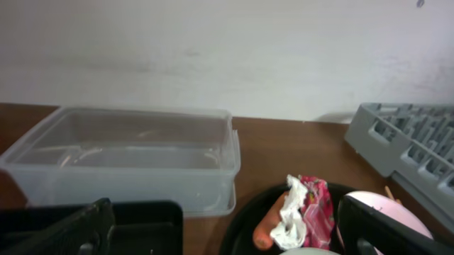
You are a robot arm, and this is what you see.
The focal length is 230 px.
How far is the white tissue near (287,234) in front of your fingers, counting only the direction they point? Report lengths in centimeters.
16.0 cm in the pointing direction.

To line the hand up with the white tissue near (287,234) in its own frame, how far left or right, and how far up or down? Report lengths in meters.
Go 0.087 m right and 0.212 m down.

